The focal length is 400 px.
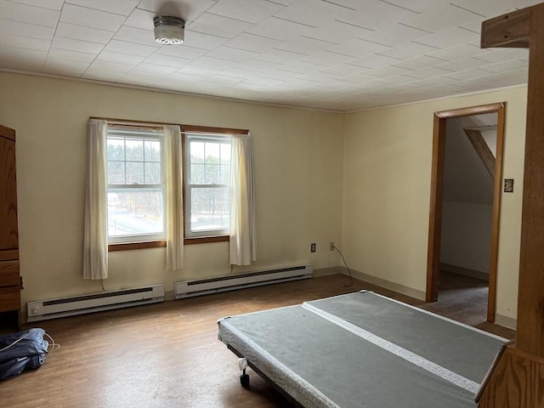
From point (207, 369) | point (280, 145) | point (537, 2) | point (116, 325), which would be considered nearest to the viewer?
point (537, 2)

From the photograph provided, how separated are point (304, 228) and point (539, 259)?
4.90 metres

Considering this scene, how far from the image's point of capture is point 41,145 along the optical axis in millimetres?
3910

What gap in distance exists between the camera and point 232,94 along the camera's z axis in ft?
15.4

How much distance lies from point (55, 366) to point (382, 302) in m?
2.73

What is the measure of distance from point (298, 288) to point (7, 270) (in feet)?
10.5

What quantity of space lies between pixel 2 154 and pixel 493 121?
5055mm

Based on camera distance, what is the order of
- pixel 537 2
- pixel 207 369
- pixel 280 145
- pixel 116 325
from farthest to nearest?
pixel 280 145
pixel 116 325
pixel 207 369
pixel 537 2

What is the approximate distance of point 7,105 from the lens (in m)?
3.73

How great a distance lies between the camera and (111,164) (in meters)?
4.29

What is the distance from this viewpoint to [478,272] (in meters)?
5.90

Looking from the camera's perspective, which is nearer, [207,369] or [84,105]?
[207,369]

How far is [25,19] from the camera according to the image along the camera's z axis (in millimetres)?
2420

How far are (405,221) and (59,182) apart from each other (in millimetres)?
3971

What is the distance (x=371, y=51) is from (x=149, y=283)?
131 inches

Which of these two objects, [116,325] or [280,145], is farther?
[280,145]

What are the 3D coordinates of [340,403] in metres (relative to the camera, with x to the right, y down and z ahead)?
(0.34, 1.00, 2.02)

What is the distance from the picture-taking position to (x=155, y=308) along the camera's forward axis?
4.34m

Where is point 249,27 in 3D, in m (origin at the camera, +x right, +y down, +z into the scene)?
(-0.14, -1.10, 2.50)

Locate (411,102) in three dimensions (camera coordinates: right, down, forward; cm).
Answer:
(170, -123, 486)

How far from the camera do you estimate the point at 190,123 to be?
4.68 meters

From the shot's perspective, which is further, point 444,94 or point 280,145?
point 280,145

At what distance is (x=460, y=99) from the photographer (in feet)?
14.3
